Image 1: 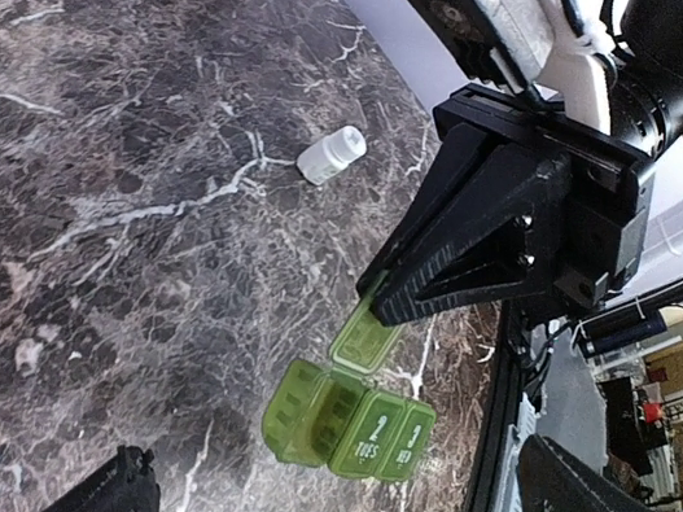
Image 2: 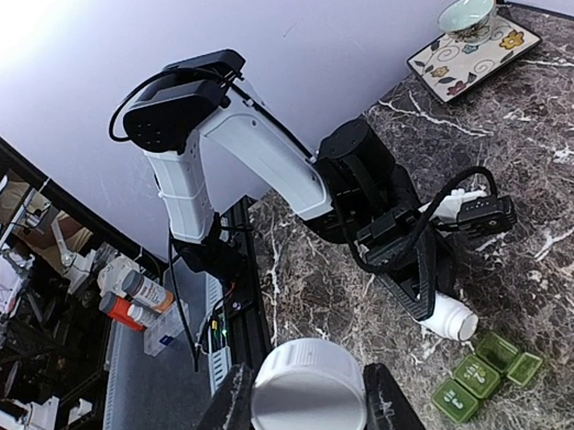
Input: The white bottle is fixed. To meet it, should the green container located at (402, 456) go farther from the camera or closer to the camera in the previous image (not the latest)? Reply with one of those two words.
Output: farther
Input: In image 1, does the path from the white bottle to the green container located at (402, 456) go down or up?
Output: down
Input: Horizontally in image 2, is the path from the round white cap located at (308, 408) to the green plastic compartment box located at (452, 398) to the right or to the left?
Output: right
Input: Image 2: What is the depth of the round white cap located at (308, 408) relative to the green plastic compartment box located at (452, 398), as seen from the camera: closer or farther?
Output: closer
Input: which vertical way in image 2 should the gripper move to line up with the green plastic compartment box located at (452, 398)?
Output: down
